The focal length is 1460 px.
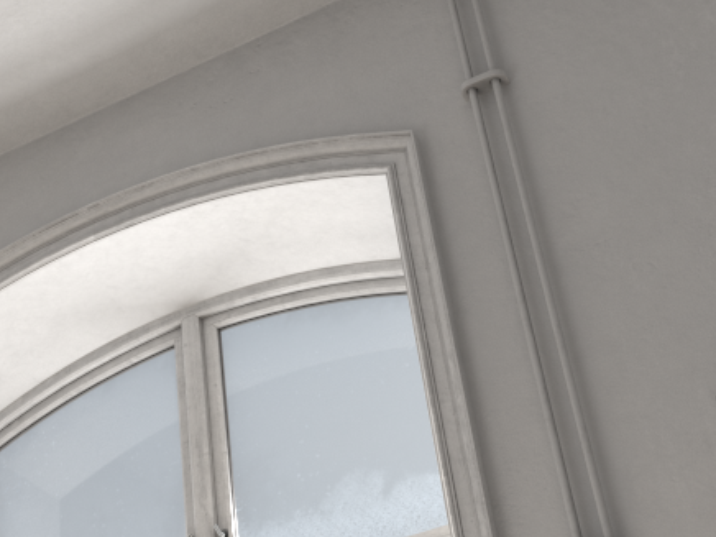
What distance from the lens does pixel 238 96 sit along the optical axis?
4357 mm

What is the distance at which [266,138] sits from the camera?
13.8 feet

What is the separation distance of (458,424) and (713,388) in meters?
0.58

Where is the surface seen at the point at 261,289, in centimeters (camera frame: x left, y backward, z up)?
(30, -457, -7)

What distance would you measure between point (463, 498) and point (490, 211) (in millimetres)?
773

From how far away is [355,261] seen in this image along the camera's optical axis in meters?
4.44

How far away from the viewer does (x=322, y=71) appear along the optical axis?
4.25 m

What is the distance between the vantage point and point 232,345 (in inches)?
180

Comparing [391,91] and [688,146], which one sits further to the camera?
[391,91]

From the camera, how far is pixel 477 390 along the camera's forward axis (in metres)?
3.50

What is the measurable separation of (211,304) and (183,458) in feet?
1.70

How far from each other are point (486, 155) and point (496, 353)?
555mm

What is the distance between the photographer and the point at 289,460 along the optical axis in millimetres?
4264

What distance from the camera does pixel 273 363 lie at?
4.46m

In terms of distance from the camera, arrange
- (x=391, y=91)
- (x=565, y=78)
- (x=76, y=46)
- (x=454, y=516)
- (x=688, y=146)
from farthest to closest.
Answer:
(x=76, y=46) > (x=391, y=91) > (x=565, y=78) > (x=688, y=146) > (x=454, y=516)

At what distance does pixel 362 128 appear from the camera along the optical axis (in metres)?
4.07

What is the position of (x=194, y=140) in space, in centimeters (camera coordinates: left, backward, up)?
(49, -435, 39)

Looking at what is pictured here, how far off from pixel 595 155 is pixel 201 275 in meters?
1.40

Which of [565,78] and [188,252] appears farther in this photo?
[188,252]

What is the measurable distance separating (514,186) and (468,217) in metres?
0.14

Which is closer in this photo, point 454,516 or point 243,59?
point 454,516

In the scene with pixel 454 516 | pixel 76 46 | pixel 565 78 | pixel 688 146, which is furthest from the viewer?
pixel 76 46

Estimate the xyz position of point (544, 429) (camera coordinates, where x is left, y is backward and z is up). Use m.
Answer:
(-0.42, -3.37, -0.37)
